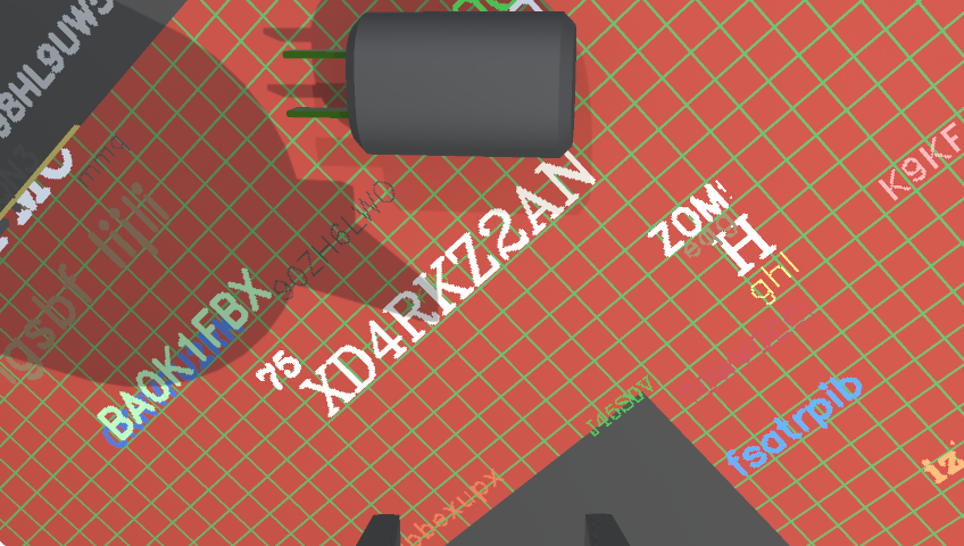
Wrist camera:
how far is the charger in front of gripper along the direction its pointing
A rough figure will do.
Approximately 0.05 metres.

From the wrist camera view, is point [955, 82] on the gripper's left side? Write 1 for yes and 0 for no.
0

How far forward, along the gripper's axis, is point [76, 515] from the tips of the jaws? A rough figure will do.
Approximately 0.09 metres.

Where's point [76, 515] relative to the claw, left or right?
Left.

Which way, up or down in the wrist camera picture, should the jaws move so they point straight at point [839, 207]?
Up.

